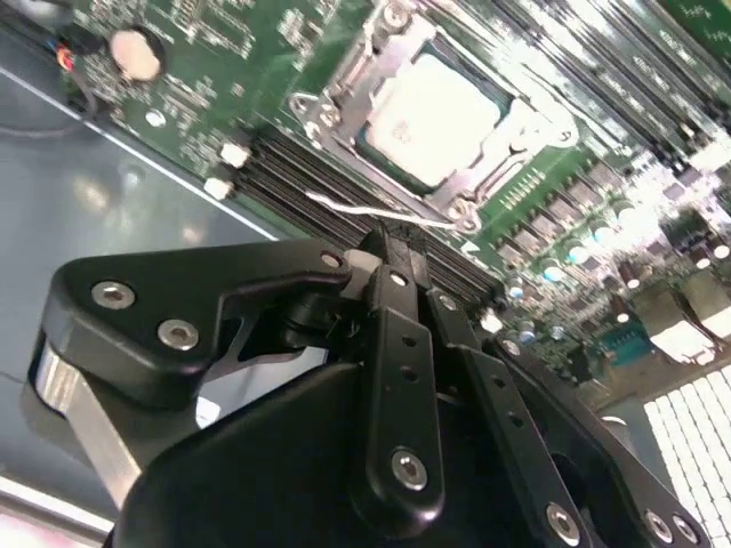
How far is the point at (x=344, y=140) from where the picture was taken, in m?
0.191 meters from the camera.
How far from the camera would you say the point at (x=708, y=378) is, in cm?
19.9 centimeters from the camera.
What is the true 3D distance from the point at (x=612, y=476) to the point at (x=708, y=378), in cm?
About 15.6 centimeters, straight-line.
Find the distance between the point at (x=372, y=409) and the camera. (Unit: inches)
Looks like 2.8 inches.
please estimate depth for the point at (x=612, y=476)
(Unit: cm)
Looks like 8.5 centimeters.
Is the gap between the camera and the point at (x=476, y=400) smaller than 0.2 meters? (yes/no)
yes
